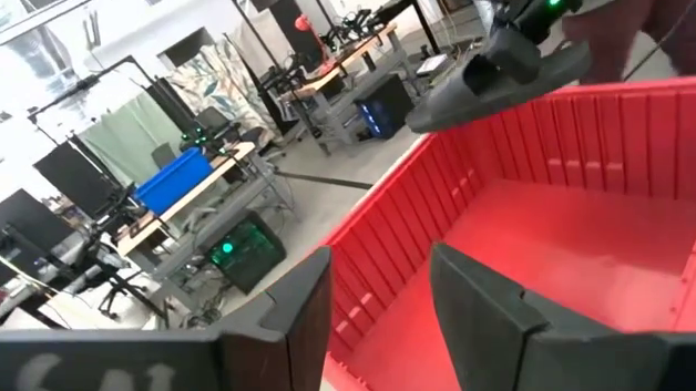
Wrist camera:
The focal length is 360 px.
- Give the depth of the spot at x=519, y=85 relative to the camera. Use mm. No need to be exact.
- Roughly 417 millimetres.
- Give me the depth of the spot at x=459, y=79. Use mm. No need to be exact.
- Roughly 461 millimetres.
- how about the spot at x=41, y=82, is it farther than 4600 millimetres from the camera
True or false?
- False.
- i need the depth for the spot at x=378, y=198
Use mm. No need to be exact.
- Roughly 604 millimetres.
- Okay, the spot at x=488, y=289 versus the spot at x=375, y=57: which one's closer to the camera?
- The spot at x=488, y=289.
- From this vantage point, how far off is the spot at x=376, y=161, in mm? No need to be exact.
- Roughly 3428 millimetres.
